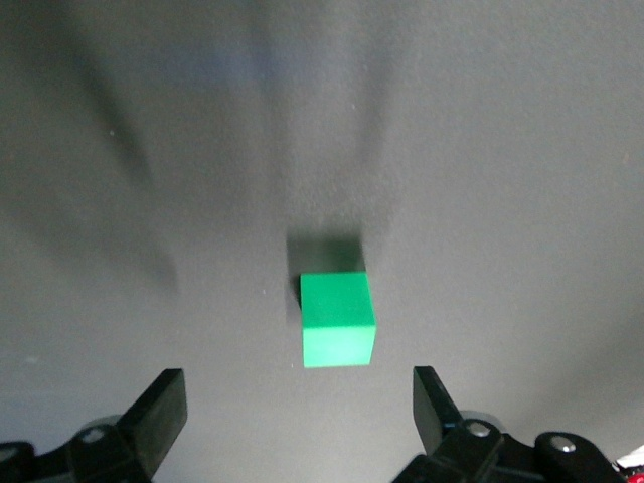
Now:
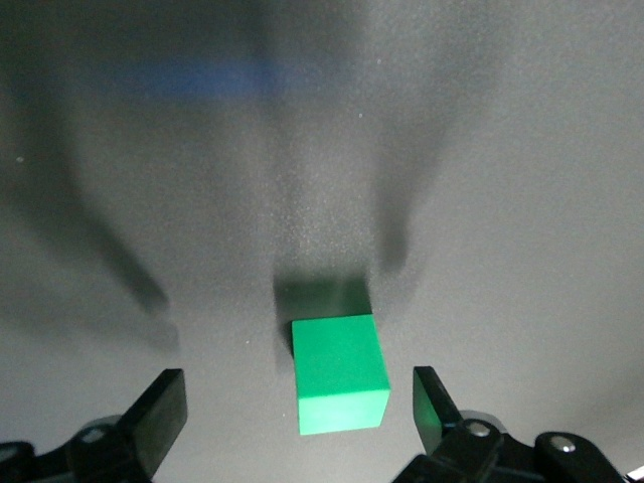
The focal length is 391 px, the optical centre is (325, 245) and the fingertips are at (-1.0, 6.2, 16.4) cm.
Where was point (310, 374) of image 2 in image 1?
[313, 314]
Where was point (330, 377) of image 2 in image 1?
[329, 315]
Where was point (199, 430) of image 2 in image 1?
[217, 376]
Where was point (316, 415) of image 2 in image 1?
[317, 347]
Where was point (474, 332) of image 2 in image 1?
[453, 290]
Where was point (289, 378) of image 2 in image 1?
[297, 329]
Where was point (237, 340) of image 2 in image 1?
[256, 290]
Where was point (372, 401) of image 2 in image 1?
[363, 337]
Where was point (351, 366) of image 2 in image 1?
[347, 309]
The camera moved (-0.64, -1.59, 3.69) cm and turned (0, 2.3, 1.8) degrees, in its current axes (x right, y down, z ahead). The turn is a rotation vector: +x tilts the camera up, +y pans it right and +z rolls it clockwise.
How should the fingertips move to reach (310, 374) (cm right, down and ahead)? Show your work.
In image 1: (313, 314)
Lens distortion: small
Without the rotation = (313, 314) rotated by (0, -2.3, -1.8) degrees = (299, 315)
Parallax in y = 315 - 374 = -59 px
Pixels from centre = 315 - 245 = 70 px
Depth = (focal length * move down - pixels from centre * move ahead) / parallax = (391 * (-1.59) - 70 * 3.69) / (-59) = (-621.69 - 258.3) / (-59) = -879.99 / (-59) = 14.9 cm
Right of the camera = (x - centre x) * depth / focal length = (310 - 325) * 14.9 / 391 = -0.6 cm
Down from the camera = (y - centre y) * depth / focal length = (374 - 245) * 14.9 / 391 = 4.9 cm
From the fingertips = (right, down, depth) - fingertips = (-0.6, 4.9, 14.9) - (-1.0, 6.2, 16.4) = (0.4, -1.3, -1.5) cm
Between the fingers? maybe
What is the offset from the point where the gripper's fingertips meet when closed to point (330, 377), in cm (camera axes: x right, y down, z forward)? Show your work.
In image 1: (329, 315)
Lens distortion: small
Without the rotation = (329, 315) rotated by (0, -2.3, -1.8) degrees = (316, 315)
Parallax in y = 315 - 377 = -62 px
Pixels from centre = 315 - 245 = 70 px
Depth = (focal length * move down - pixels from centre * move ahead) / parallax = (391 * (-1.59) - 70 * 3.69) / (-62) = (-621.69 - 258.3) / (-62) = -879.99 / (-62) = 14.2 cm
Right of the camera = (x - centre x) * depth / focal length = (330 - 325) * 14.2 / 391 = 0.2 cm
Down from the camera = (y - centre y) * depth / focal length = (377 - 245) * 14.2 / 391 = 4.8 cm
From the fingertips = (right, down, depth) - fingertips = (0.2, 4.8, 14.2) - (-1.0, 6.2, 16.4) = (1.2, -1.4, -2.2) cm
Between the fingers? maybe
